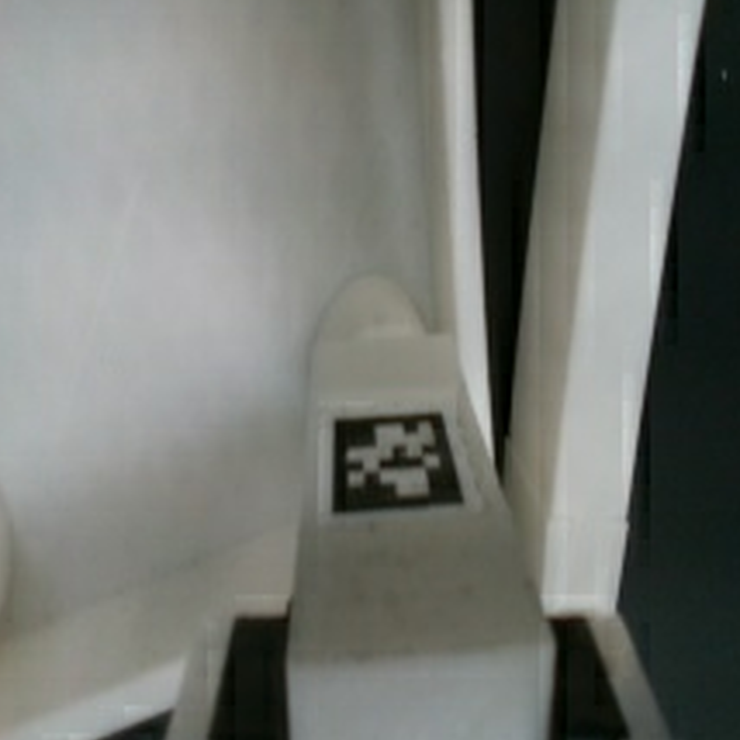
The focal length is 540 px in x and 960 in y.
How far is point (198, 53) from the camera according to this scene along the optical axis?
0.441 ft

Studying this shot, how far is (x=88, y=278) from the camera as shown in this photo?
0.464 ft

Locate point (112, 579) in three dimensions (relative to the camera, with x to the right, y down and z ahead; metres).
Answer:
(-0.073, 0.033, 0.157)

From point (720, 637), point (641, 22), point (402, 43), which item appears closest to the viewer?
point (641, 22)

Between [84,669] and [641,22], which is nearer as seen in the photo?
[641,22]

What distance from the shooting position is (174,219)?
0.462 feet

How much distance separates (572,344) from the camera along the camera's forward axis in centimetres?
12.9

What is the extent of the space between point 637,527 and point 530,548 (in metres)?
0.050

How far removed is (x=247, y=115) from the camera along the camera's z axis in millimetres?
138

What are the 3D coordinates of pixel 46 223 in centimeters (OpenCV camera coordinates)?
(-8.1, -2.1, 13.8)

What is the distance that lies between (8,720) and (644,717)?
0.145 metres

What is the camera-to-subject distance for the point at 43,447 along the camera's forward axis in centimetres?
14.8

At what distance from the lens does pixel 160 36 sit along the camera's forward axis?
0.133 m

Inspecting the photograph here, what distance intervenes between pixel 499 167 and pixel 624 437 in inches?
2.00

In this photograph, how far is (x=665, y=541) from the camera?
6.89 inches

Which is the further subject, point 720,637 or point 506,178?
point 720,637

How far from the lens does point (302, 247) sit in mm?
146

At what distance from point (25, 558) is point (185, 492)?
0.044 meters

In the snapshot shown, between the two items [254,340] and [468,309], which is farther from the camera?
[254,340]

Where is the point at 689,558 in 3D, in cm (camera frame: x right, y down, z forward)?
(10.4, 3.5, 17.7)

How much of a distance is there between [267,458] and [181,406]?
0.081 feet

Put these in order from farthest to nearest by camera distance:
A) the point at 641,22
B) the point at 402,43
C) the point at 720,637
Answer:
the point at 720,637, the point at 402,43, the point at 641,22

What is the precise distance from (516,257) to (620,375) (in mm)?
35
